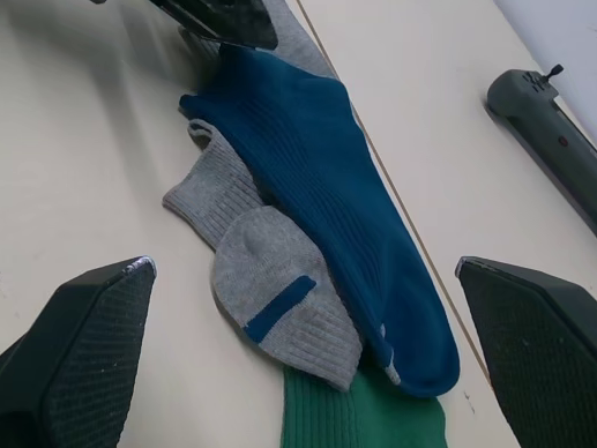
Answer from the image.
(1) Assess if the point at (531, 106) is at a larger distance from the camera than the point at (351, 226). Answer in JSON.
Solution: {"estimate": true}
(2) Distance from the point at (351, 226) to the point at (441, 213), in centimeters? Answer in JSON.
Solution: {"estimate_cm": 11.2}
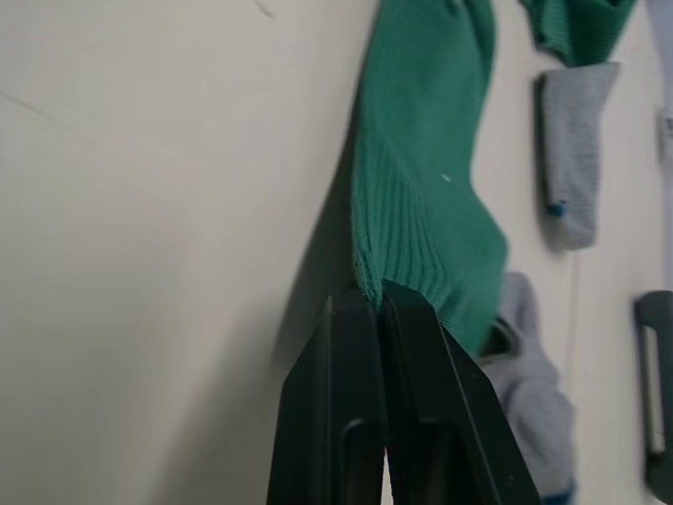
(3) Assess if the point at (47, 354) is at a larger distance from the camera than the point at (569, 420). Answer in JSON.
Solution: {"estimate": false}
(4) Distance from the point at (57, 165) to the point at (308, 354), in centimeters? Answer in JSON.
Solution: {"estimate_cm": 6.0}
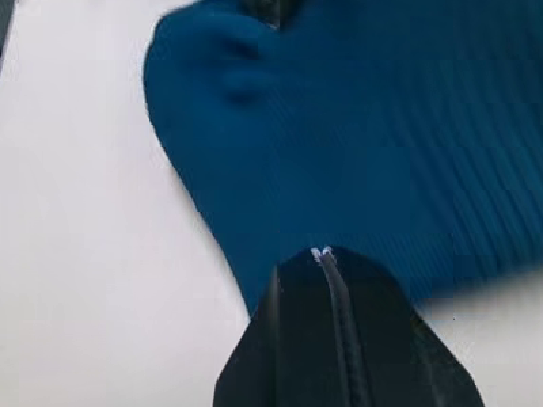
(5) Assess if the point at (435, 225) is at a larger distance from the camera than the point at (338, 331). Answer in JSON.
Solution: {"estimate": true}
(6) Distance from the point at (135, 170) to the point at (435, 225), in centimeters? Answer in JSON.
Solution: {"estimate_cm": 7.0}
